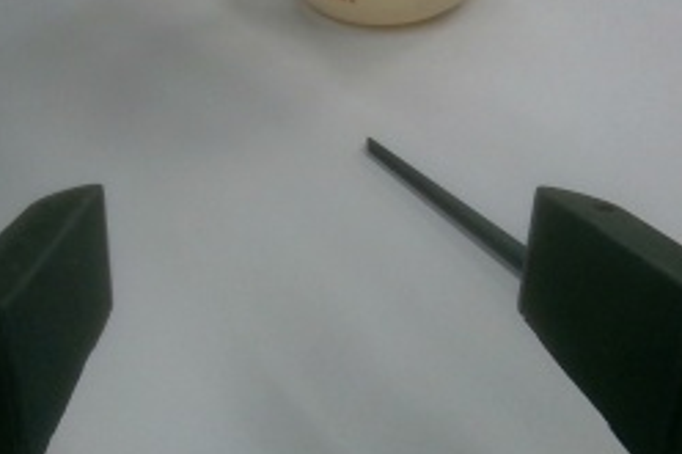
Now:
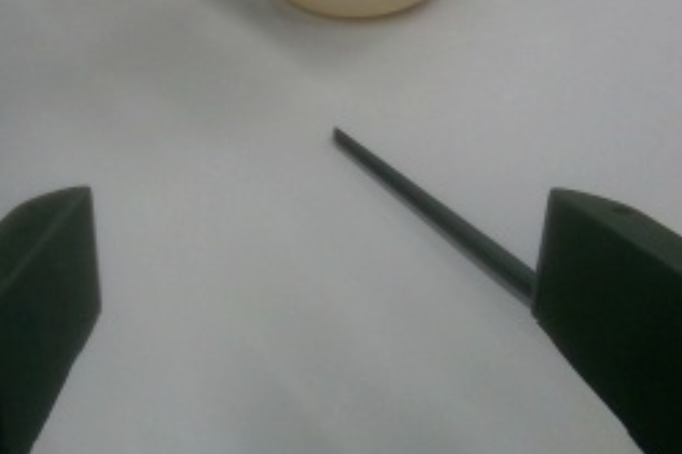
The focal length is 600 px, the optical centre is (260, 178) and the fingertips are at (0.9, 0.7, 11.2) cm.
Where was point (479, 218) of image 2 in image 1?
[506, 222]
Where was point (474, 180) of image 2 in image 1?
[503, 186]
